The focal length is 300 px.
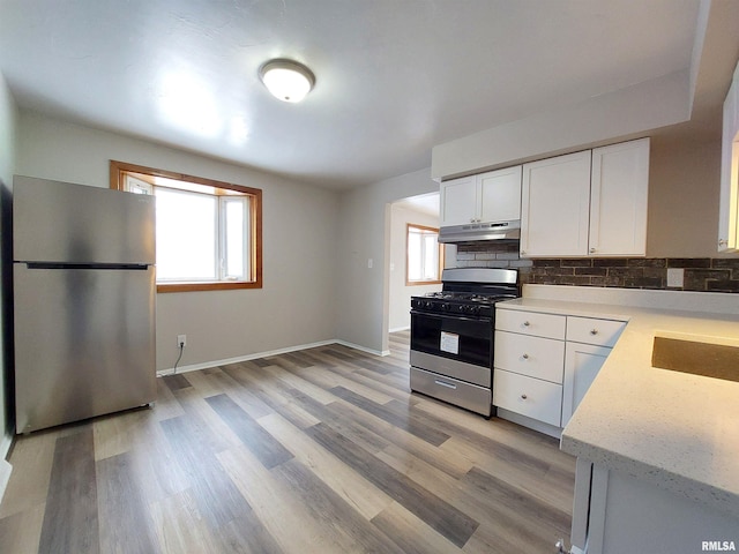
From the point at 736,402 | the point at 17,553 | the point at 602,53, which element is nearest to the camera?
the point at 736,402

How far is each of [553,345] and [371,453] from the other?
4.63ft

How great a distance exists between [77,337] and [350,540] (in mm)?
2255

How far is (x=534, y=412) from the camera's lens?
6.89 feet

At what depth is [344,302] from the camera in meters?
4.48

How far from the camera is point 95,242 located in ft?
7.01

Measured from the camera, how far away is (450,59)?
164 cm

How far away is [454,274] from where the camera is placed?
3.03m

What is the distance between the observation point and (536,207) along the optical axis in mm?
2355

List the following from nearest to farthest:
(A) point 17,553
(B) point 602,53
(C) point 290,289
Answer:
(A) point 17,553
(B) point 602,53
(C) point 290,289

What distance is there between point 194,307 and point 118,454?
1651 mm

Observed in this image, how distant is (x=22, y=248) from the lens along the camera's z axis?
6.26 ft

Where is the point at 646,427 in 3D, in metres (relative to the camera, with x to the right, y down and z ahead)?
(0.51, 0.28, 0.54)

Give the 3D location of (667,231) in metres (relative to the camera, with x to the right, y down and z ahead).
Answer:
(2.10, -0.32, 2.08)

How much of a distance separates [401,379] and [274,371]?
4.60 feet

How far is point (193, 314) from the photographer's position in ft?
10.6

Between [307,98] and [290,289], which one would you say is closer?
[307,98]

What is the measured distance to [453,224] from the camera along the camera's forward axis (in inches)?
111

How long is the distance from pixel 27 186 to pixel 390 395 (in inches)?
119

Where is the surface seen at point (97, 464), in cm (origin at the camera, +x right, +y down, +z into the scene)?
(-157, 108, 171)

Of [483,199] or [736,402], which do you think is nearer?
[736,402]

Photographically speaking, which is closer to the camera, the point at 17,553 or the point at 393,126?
the point at 17,553

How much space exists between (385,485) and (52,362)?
2.33m
